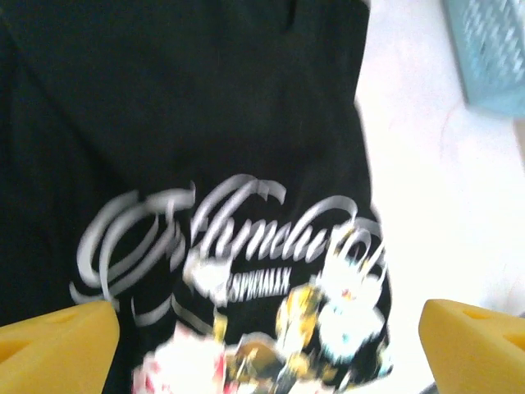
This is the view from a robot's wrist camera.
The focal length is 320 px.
the t-shirt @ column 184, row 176 offset from gripper (L/R)	48 millimeters left
fingertip plane to the t-shirt	106 millimeters
